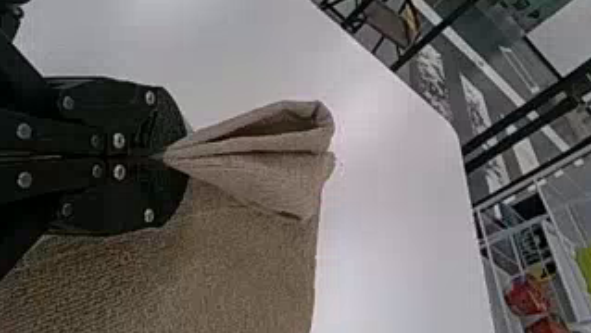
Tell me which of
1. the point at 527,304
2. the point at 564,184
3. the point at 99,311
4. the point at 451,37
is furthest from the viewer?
the point at 451,37

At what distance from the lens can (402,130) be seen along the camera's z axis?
622 millimetres

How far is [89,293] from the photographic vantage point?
0.719 ft

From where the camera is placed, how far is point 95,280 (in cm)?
22.3

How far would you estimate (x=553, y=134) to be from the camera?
6.028 m

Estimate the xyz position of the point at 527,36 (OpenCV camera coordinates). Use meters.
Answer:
(4.789, -2.702, 7.860)

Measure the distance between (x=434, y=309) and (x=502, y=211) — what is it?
2236 millimetres

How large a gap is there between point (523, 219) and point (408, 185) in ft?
7.151

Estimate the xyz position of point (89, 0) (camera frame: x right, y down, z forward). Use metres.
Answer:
(-0.184, -0.150, 0.369)

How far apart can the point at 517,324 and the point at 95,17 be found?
1566 mm

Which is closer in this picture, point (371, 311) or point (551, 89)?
point (371, 311)

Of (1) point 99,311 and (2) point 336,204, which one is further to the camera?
(2) point 336,204

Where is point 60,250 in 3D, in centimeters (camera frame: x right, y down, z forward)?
(-12.3, 4.4, 22.1)

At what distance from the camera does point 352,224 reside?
420 millimetres

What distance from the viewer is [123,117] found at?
0.167 meters

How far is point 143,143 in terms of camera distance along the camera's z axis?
17.8cm

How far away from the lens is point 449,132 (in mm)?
747

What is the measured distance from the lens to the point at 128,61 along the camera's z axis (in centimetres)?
35.6

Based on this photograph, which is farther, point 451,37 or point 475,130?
point 451,37

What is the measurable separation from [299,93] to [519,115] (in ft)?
5.557

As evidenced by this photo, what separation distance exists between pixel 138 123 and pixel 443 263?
0.423 metres

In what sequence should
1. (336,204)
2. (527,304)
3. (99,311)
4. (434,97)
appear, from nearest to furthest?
(99,311), (336,204), (527,304), (434,97)

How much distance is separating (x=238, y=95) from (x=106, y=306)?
9.95 inches
